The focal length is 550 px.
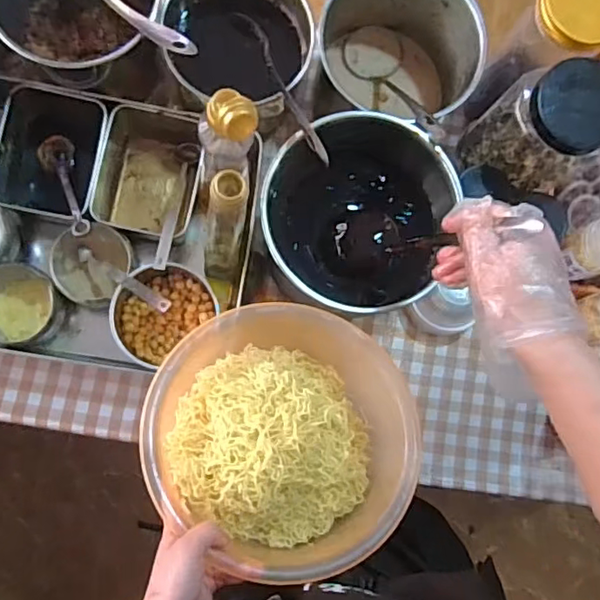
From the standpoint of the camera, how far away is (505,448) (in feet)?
2.120

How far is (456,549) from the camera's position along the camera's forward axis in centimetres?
69.1

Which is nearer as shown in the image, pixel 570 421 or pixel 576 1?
pixel 570 421

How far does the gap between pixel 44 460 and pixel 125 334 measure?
84.4 cm

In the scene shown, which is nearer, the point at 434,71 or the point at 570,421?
the point at 570,421

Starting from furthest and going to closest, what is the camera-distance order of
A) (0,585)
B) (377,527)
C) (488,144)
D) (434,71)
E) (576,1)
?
(0,585), (434,71), (488,144), (576,1), (377,527)

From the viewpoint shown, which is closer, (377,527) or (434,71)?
(377,527)

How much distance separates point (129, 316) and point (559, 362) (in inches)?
16.24

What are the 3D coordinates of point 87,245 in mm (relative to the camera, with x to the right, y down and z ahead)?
(-237, -58, 606)

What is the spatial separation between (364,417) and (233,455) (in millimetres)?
147

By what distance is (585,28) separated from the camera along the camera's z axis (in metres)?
0.541

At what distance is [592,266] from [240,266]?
373 mm

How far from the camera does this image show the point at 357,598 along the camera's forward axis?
35.6 cm

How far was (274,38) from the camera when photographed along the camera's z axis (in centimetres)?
63.4

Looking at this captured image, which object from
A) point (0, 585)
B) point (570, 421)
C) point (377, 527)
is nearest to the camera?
point (570, 421)

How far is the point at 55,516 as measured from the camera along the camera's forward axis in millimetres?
1209

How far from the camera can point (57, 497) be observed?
1219 millimetres

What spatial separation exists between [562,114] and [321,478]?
383 mm

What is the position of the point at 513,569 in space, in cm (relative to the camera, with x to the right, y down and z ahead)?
(52.3, 67.0, 133.0)

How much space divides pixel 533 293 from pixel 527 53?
32.9 cm

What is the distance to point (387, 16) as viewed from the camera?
0.688 m

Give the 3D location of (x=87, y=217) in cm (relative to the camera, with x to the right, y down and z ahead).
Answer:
(-22.0, -8.3, 56.6)

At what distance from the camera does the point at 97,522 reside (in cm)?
122.6
